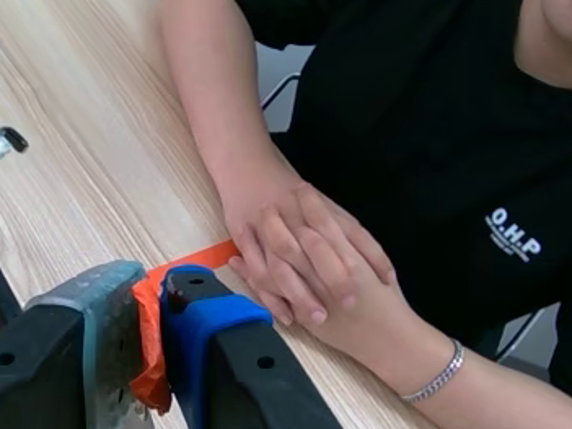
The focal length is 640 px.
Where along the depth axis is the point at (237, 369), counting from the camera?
About 8.7 centimetres.
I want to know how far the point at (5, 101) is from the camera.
About 52.2 centimetres.
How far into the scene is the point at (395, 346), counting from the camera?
About 51.6 centimetres.
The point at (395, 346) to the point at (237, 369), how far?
About 44.7 centimetres.
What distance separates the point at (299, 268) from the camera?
About 49.3 centimetres.
